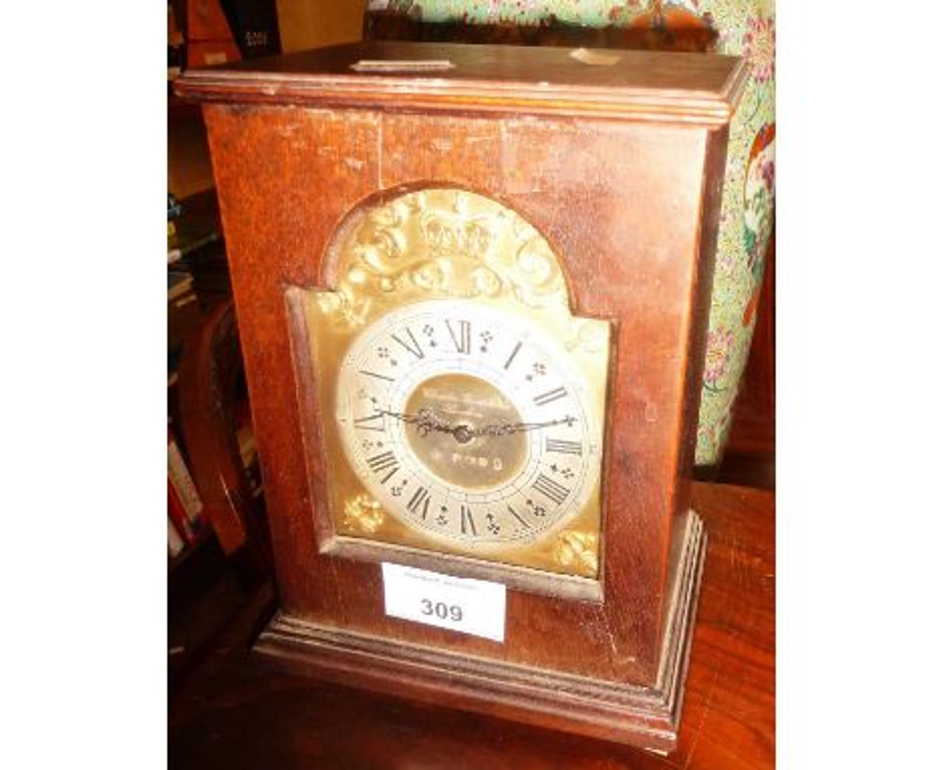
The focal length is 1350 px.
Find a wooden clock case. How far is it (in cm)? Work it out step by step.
Pixel: (619, 267)
Endpoints: (450, 49), (553, 726)
Size in pixels = √((553 − 450)² + (726 − 49)²) = 685 px
Physical size ≈ 28.9 cm
Depth = focal length × physical size / size in pixels = 1350 × 28.9 / 685 = 57.0 cm
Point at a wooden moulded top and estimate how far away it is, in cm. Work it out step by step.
Pixel: (486, 79)
Endpoints: (184, 75), (744, 83)
Size in pixels = √((744 − 184)² + (83 − 75)²) = 560 px
Physical size ≈ 22.4 cm
Depth = focal length × physical size / size in pixels = 1350 × 22.4 / 560 = 54.0 cm
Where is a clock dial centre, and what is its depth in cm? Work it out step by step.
Pixel: (466, 430)
Endpoints: (414, 390), (518, 472)
Size in pixels = √((518 − 414)² + (472 − 390)²) = 132 px
Physical size ≈ 6.1 cm
Depth = focal length × physical size / size in pixels = 1350 × 6.1 / 132 = 62.4 cm
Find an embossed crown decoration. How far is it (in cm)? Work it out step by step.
Pixel: (442, 254)
Endpoints: (339, 259), (553, 252)
Size in pixels = √((553 − 339)² + (259 − 252)²) = 214 px
Physical size ≈ 9.0 cm
Depth = focal length × physical size / size in pixels = 1350 × 9.0 / 214 = 56.8 cm
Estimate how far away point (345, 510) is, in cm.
65.9
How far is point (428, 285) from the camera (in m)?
0.584
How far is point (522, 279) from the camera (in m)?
0.569
